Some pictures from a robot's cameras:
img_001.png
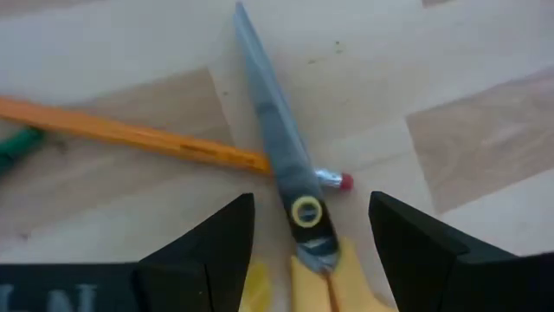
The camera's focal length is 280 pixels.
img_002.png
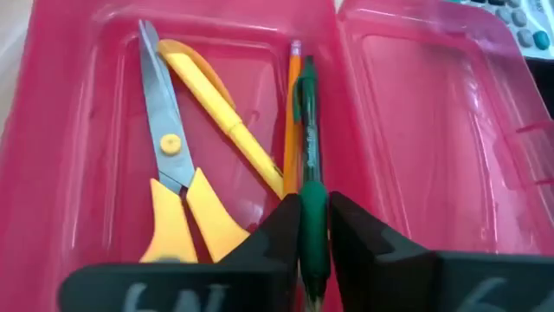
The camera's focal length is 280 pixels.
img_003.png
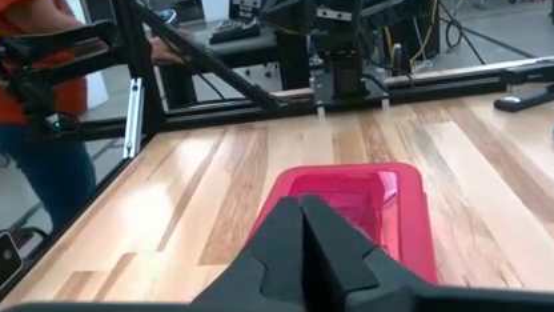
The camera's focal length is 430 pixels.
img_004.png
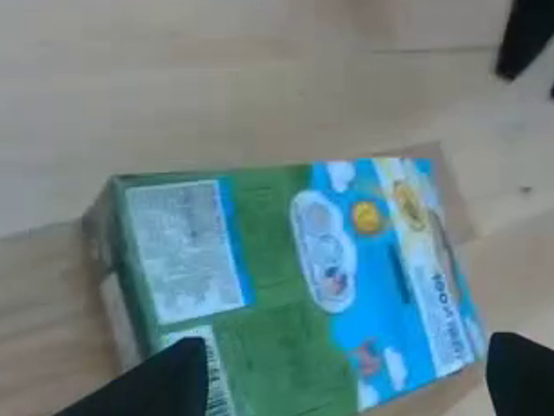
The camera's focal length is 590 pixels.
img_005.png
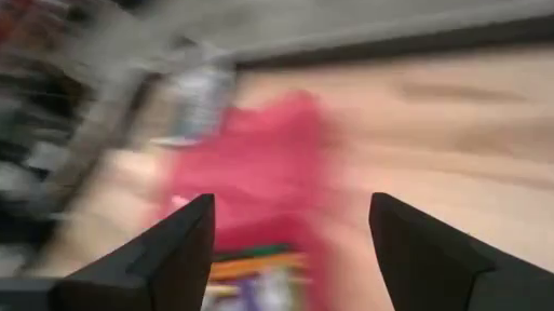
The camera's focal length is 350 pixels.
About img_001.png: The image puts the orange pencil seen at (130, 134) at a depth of 0.10 meters.
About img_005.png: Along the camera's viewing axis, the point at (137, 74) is 0.71 meters out.
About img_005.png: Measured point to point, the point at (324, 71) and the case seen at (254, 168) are 0.14 meters apart.
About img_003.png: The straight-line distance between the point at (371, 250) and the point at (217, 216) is 0.38 meters.
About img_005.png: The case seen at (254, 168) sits 0.39 meters from the camera.
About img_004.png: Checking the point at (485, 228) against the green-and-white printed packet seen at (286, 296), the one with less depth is the green-and-white printed packet seen at (286, 296).
